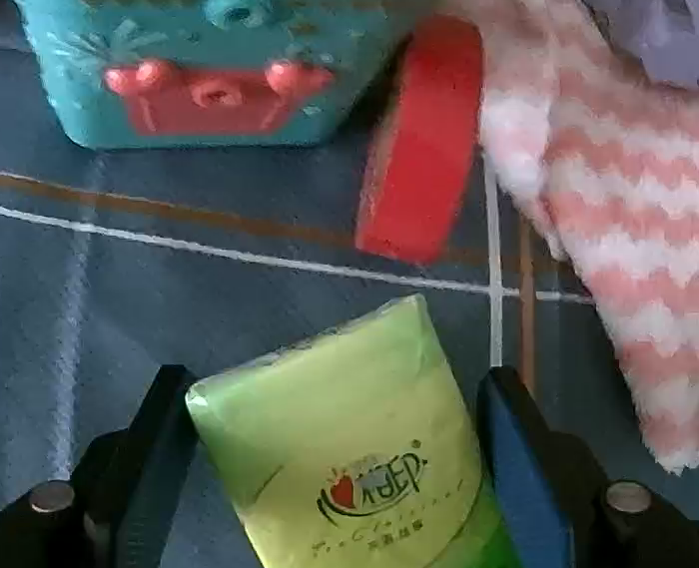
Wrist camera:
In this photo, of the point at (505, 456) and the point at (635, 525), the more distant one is the point at (505, 456).
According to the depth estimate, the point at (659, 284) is 0.14 m from the camera.
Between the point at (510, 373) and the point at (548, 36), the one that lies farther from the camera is the point at (548, 36).
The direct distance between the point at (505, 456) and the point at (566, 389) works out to 0.06 m.
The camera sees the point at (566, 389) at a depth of 0.16 m.
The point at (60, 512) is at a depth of 0.07 m.
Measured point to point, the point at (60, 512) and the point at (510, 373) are 0.08 m apart.
